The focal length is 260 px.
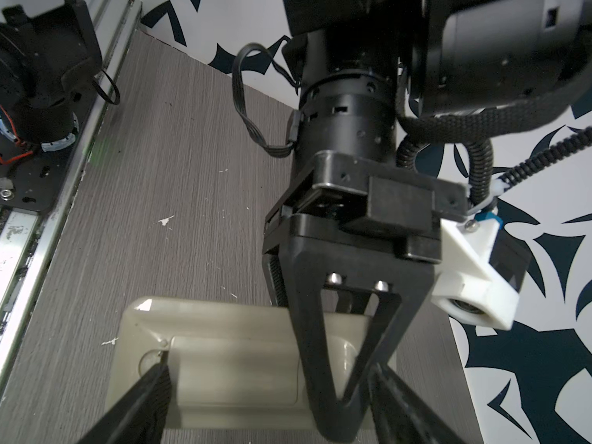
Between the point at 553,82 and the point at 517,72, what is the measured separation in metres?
0.016

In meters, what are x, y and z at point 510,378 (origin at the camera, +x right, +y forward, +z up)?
(0.404, 0.532, -0.278)

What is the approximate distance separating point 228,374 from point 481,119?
0.473 feet

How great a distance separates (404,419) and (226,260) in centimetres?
31.0

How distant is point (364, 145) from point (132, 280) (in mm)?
283

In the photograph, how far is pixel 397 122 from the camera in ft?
0.471

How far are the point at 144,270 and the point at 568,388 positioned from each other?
68.8cm

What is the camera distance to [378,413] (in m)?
0.088

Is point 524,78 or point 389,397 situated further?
point 524,78

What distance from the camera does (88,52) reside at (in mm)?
222

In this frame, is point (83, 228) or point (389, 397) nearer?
point (389, 397)

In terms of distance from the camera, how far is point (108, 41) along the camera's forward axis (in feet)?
1.257

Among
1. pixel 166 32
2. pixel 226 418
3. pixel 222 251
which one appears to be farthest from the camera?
pixel 166 32

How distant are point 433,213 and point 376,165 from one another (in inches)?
1.14

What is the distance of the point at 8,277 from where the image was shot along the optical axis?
0.723ft

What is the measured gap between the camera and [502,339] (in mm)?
555

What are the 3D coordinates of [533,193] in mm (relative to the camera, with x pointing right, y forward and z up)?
(472, 573, 53)

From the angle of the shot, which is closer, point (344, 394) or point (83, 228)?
point (344, 394)

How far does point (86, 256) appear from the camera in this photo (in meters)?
0.264

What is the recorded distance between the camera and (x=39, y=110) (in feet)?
0.761

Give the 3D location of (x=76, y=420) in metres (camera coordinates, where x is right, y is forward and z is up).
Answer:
(-0.197, 0.212, -0.167)

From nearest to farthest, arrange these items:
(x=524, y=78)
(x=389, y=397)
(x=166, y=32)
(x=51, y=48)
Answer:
(x=389, y=397), (x=524, y=78), (x=51, y=48), (x=166, y=32)

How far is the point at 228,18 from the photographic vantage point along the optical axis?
0.500 m
